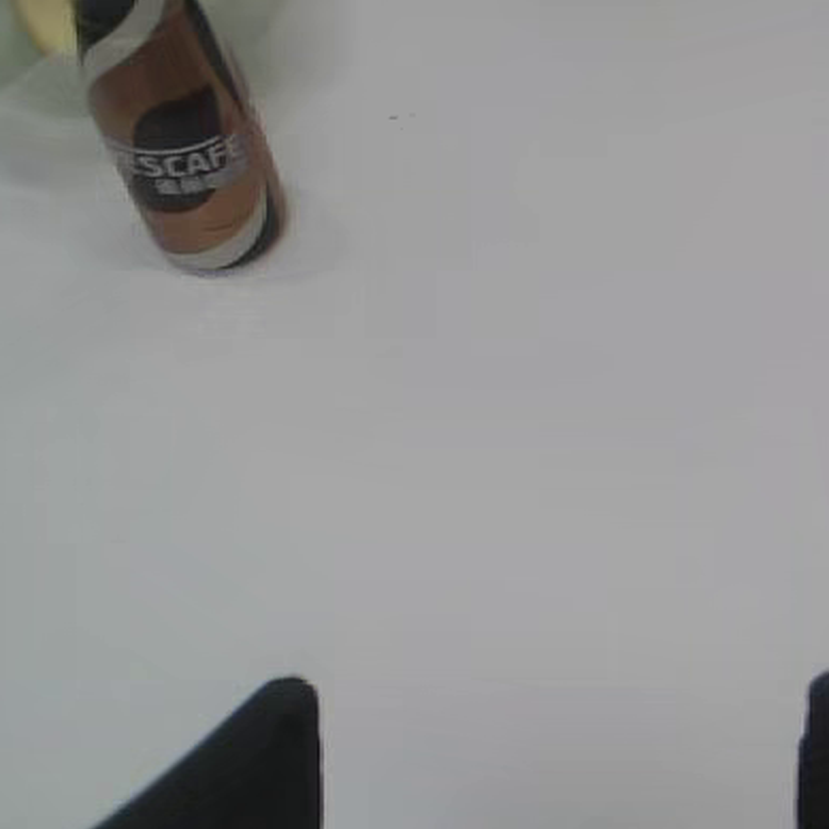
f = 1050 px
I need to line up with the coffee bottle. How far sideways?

left 13.1 cm

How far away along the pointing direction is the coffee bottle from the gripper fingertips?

28.3 cm

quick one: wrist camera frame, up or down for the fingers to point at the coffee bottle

up

